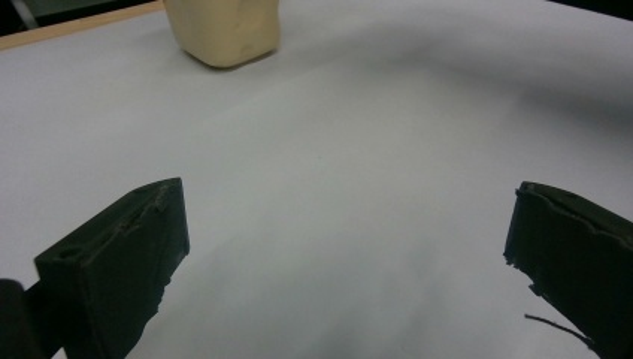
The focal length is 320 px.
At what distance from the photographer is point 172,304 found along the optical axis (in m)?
0.147

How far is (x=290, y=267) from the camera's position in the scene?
162 mm

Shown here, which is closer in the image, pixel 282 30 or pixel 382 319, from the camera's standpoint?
pixel 382 319

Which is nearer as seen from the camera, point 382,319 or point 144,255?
point 144,255

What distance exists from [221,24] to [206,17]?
1.2 centimetres

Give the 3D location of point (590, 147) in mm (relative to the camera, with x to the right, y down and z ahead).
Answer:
(203, -23, 236)

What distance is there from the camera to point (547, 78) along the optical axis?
0.995 ft

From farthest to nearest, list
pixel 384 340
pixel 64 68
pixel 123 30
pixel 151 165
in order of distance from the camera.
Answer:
pixel 123 30, pixel 64 68, pixel 151 165, pixel 384 340

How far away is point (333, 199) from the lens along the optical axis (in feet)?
0.632

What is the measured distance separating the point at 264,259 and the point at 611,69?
38.7 centimetres

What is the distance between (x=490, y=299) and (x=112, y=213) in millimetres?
161

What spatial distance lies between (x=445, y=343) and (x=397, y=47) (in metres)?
0.289

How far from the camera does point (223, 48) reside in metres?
0.273

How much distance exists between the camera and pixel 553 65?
0.323m

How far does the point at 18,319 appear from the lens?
47mm

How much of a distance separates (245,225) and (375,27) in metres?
0.298

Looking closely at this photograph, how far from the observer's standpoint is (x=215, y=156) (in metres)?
0.215

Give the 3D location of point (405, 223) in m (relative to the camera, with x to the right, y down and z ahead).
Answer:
(0.051, 0.025, 0.182)

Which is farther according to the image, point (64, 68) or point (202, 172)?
point (64, 68)

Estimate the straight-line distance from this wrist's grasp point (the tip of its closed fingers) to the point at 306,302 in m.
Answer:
0.065

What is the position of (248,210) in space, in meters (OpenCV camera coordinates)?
(-0.038, 0.018, 0.185)

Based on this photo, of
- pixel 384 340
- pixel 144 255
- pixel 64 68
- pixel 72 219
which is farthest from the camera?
pixel 64 68

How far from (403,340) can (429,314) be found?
0.058 feet

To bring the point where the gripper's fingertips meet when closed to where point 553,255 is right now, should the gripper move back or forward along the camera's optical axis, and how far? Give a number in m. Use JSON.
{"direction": "back", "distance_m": 0.039}

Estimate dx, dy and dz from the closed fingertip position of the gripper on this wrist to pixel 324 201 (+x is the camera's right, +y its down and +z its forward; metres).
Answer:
(-0.005, 0.006, 0.079)

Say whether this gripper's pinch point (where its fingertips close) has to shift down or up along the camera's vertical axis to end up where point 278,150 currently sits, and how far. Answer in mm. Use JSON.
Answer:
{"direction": "up", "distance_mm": 26}

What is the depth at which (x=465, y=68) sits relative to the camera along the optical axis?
1.022 feet
